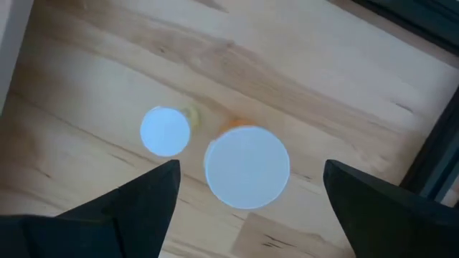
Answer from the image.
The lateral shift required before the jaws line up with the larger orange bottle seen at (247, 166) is 3 millimetres left.
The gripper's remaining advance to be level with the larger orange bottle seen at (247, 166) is 8 millimetres.
